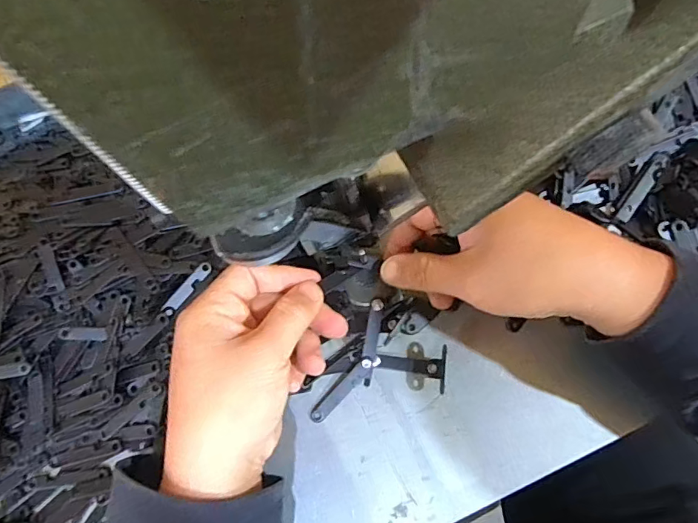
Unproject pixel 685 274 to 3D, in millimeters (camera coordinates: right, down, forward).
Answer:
(153, 6, 214)

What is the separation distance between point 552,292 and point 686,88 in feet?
0.746

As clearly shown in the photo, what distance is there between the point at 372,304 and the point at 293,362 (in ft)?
0.219

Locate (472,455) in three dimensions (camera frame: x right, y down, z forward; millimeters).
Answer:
(75, 117, 287)

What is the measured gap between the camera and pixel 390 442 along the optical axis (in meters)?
0.294

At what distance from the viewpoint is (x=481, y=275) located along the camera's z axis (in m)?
0.233

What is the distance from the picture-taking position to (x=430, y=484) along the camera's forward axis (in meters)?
0.283

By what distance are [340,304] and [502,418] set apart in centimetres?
12.3

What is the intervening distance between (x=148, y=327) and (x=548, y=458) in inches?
10.26

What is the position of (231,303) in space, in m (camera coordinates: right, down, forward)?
(-0.063, 0.023, 0.257)

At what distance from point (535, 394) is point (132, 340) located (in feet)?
0.844

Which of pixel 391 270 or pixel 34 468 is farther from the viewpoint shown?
pixel 34 468

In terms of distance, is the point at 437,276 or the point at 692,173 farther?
the point at 692,173

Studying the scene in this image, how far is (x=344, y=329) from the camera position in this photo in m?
0.273

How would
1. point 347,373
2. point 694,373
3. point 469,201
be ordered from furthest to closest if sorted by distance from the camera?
point 347,373, point 694,373, point 469,201

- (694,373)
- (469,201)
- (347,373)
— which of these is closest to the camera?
(469,201)

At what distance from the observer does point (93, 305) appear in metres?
0.319

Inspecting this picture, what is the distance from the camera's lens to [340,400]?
0.990 ft

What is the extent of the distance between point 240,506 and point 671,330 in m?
0.214

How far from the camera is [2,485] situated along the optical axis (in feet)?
1.001

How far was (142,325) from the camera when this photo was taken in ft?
1.022

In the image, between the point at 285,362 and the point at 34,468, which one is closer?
the point at 285,362

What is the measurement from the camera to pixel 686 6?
4.08 inches
